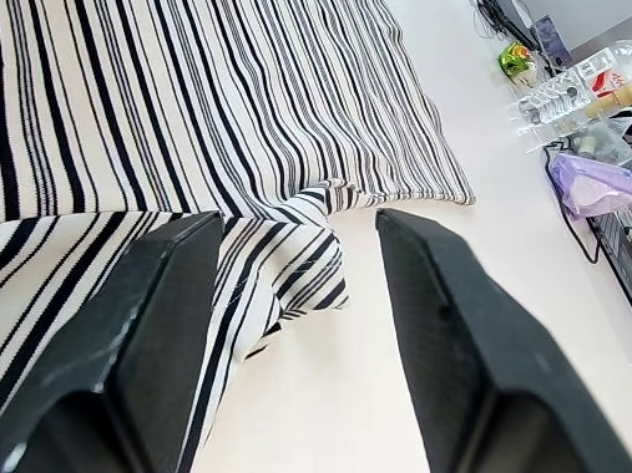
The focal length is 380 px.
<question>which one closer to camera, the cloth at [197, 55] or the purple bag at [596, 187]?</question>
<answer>the cloth</answer>
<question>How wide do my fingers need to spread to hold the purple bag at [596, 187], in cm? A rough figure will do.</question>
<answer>approx. 12 cm</answer>
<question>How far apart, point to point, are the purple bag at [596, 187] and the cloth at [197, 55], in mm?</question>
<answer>approx. 655 mm</answer>
